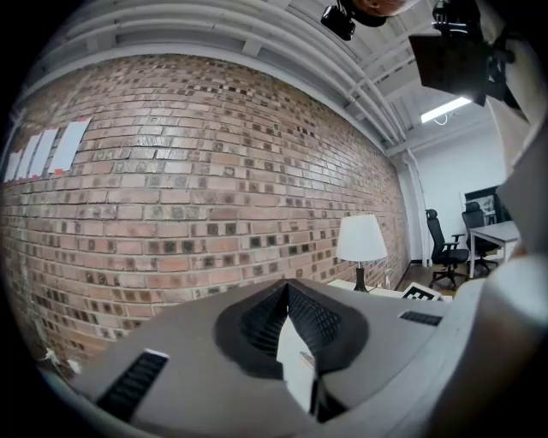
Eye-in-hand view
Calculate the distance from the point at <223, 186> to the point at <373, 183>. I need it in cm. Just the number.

148.4

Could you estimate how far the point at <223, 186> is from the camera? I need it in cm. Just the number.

48.3

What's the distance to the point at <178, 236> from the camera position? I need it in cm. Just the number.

37.7

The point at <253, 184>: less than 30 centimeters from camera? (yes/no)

no

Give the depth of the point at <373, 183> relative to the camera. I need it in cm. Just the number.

122.7

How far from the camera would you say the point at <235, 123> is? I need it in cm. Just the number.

53.6

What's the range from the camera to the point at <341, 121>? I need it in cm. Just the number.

111.4

